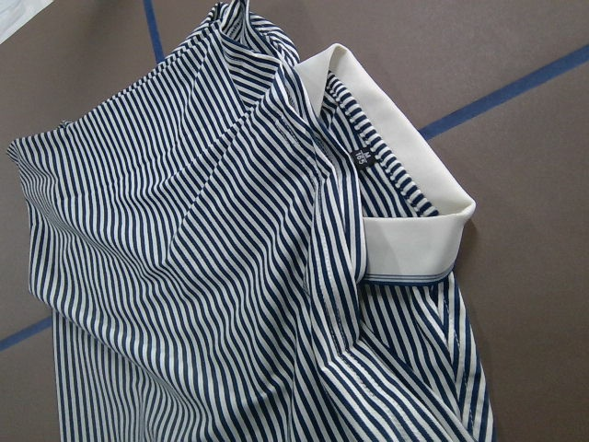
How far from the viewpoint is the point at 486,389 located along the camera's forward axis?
0.748 feet

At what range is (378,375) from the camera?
0.792 feet

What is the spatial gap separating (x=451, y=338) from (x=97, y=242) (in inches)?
11.22

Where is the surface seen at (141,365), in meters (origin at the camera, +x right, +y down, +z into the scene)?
(-0.110, 0.104, 0.304)

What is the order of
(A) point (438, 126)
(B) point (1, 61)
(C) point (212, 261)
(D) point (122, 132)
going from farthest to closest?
(B) point (1, 61), (D) point (122, 132), (C) point (212, 261), (A) point (438, 126)

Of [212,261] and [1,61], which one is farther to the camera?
[1,61]

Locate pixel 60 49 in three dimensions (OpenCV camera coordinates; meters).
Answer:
(-0.274, -0.198, 0.494)

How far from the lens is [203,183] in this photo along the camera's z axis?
0.340 m

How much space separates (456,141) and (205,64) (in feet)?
0.720

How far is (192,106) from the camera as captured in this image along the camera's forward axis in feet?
1.205

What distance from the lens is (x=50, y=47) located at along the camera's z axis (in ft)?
1.652

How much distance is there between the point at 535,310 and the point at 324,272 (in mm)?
117

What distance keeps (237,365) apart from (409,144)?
0.606ft

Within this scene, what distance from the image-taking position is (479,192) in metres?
0.257

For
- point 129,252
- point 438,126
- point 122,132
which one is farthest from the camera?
point 122,132

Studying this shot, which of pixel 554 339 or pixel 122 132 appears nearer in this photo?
pixel 554 339

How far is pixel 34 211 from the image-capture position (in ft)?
1.384

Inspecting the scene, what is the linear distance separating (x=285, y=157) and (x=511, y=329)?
177mm

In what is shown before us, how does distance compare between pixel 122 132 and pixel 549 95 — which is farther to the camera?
pixel 122 132

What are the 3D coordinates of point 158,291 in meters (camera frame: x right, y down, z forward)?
(-0.106, 0.055, 0.329)

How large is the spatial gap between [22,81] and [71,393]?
38.0cm

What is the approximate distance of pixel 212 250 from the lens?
31.7 cm

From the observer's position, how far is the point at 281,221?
11.73 inches
